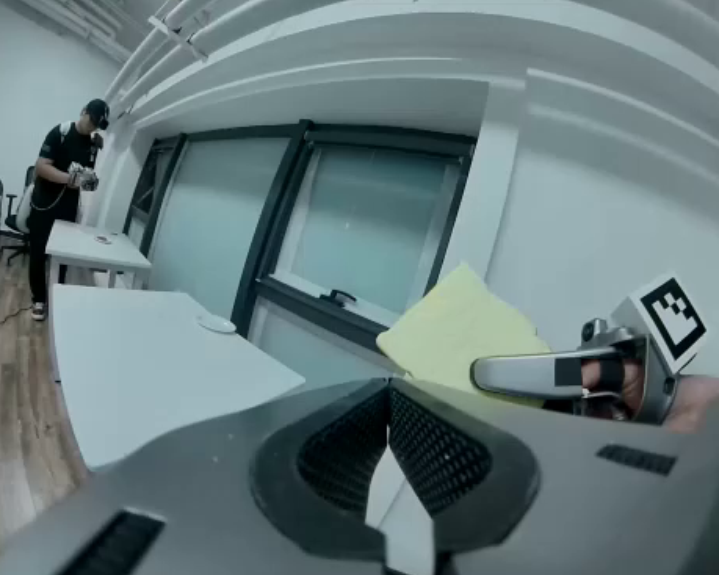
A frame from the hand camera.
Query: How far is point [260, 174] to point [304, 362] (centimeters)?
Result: About 111.5 centimeters apart.
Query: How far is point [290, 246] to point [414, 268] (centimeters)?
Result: About 63.9 centimeters apart.
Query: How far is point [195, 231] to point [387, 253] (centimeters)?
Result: About 151.1 centimeters apart.
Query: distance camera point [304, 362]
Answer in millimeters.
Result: Roughly 1153 millimeters from the viewpoint.
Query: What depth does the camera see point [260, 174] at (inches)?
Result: About 51.4 inches.
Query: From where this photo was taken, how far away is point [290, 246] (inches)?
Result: 46.4 inches.
